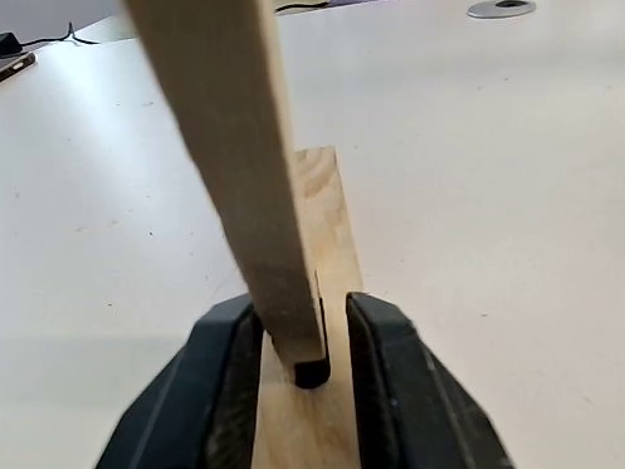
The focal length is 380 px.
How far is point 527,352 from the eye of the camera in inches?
4.29

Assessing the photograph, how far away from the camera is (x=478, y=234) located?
15.2cm

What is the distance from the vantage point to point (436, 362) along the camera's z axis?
0.217ft

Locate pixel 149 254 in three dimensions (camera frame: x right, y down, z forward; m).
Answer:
(-0.074, 0.009, 0.168)

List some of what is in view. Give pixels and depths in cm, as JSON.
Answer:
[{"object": "wooden bar", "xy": [220, 99], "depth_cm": 4.5}]

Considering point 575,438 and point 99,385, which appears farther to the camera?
point 99,385

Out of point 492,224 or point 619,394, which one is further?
point 492,224

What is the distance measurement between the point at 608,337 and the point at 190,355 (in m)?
0.114

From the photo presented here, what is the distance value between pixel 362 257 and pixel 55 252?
147 millimetres

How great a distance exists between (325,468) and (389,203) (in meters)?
0.116

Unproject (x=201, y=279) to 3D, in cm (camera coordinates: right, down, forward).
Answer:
(-4.5, 1.8, 15.1)

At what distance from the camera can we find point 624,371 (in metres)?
0.101

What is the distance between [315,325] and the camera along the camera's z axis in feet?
0.260

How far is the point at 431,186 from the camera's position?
180mm

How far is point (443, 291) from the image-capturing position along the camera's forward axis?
0.131m

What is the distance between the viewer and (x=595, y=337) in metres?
0.110

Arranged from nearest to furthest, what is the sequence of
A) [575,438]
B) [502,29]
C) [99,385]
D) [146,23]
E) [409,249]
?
[146,23] → [575,438] → [99,385] → [409,249] → [502,29]
